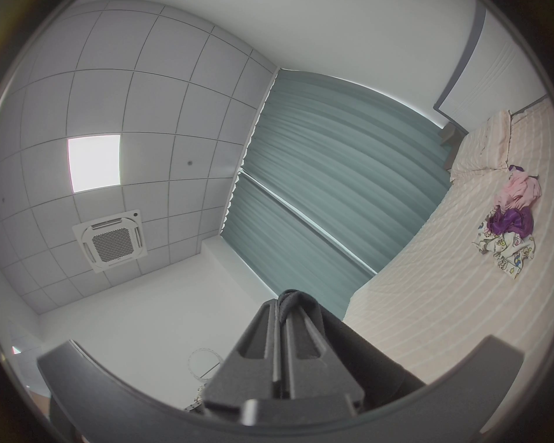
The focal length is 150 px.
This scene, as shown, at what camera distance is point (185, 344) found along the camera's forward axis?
1669 mm

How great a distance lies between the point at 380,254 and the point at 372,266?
0.187m

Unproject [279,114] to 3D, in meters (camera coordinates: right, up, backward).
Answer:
(0.043, 1.534, -1.899)

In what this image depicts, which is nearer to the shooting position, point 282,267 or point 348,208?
point 348,208

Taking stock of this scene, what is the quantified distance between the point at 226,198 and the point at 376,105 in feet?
9.075

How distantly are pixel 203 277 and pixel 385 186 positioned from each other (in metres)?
3.277

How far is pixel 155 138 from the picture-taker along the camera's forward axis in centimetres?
125.3

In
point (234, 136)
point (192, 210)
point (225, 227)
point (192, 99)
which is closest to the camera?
point (192, 99)

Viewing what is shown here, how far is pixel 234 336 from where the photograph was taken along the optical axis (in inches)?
81.02

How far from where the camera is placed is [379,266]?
1.587 meters

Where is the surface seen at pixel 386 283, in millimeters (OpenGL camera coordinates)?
(904, -507, -1032)

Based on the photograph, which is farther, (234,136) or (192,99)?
(234,136)

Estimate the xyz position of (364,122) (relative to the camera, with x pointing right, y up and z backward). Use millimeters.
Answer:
(975, 1100, -1357)

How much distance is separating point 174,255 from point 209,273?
0.801 m

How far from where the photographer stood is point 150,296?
1.966 metres

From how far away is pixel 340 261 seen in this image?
1871 mm

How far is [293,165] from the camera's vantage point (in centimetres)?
198.4

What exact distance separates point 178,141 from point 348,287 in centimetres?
288.8

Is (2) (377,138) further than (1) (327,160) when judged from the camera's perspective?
No

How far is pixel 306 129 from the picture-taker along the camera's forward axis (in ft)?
5.753

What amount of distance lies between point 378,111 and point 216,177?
242.5 centimetres

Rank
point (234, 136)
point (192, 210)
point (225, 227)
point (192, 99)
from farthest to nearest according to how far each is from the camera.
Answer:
point (225, 227) → point (192, 210) → point (234, 136) → point (192, 99)

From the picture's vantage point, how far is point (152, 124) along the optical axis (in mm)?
1125
